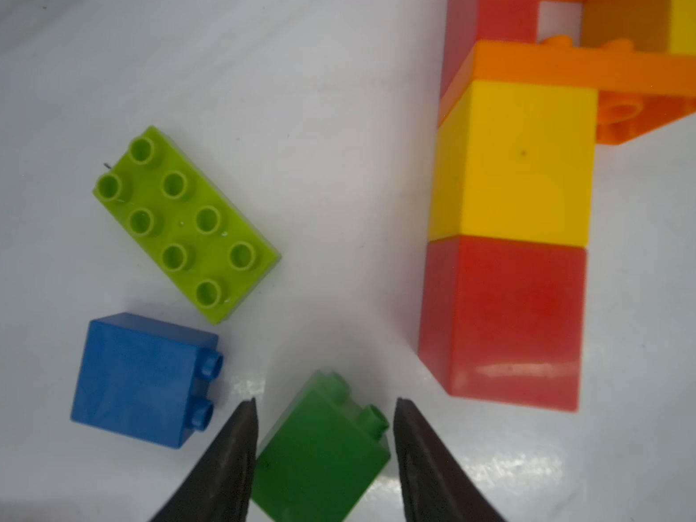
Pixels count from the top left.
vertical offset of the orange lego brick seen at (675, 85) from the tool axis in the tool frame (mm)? 89 up
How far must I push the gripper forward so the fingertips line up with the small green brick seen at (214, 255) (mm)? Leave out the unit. 28
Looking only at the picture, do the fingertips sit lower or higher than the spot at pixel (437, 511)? higher
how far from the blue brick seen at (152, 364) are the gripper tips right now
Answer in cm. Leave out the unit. 5.9
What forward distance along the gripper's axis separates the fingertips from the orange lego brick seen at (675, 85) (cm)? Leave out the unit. 2.3
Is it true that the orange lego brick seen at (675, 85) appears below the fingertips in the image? no
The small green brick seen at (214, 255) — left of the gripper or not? yes
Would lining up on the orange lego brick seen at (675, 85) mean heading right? yes
